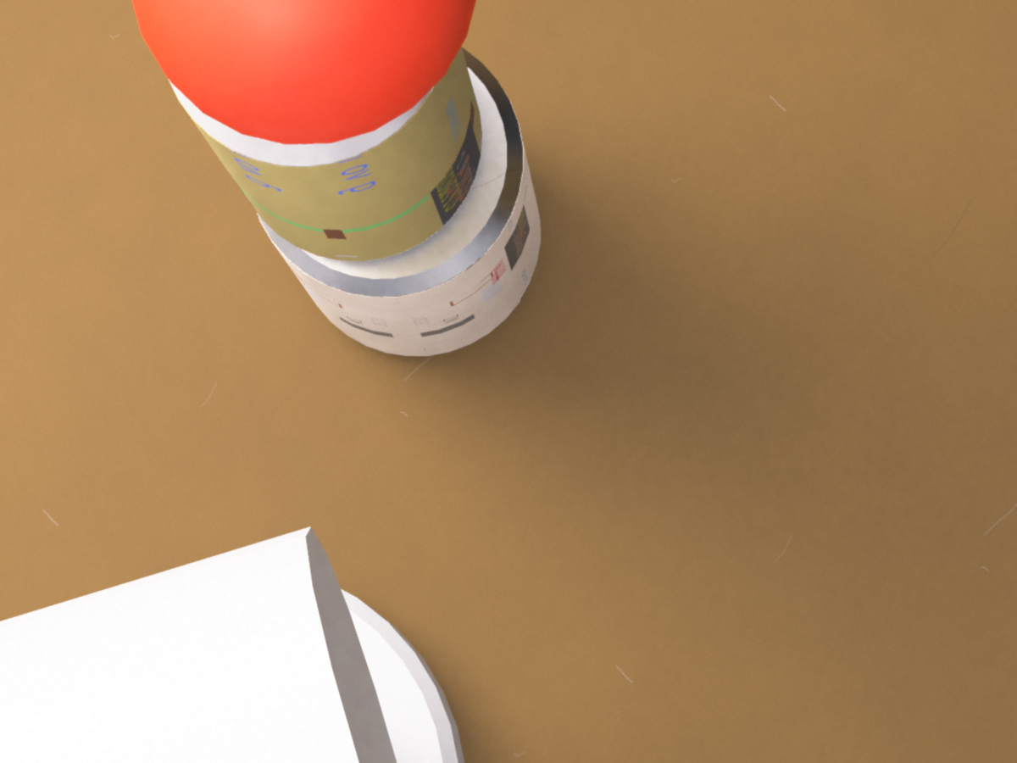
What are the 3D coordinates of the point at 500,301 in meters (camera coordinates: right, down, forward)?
(-0.002, -0.023, 0.846)

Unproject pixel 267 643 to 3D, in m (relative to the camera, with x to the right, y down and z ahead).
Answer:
(-0.056, 0.061, 0.675)

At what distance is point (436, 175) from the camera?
718mm

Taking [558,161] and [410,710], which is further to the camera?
[558,161]

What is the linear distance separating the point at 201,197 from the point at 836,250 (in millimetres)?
193

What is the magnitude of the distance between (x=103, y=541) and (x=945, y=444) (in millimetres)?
253

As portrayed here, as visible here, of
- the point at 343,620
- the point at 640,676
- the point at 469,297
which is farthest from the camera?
the point at 640,676

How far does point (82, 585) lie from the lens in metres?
0.88

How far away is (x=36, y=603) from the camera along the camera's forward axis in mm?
875

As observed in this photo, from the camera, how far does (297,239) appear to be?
75.4 cm

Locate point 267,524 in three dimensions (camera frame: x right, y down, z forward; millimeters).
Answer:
(-72, 43, 875)

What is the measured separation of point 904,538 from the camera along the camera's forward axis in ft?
2.83

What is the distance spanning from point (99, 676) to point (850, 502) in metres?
0.27

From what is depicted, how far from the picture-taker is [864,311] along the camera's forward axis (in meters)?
0.87

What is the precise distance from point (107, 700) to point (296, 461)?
0.21 metres

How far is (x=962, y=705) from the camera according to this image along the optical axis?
2.806 feet

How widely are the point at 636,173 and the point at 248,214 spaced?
11.8cm

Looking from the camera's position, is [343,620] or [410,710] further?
[410,710]

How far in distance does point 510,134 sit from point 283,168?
0.426 ft

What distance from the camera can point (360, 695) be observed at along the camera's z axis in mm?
718

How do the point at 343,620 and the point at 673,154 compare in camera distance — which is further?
the point at 673,154

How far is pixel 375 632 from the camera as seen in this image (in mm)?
833

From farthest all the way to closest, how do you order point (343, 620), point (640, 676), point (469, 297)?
point (640, 676) → point (469, 297) → point (343, 620)
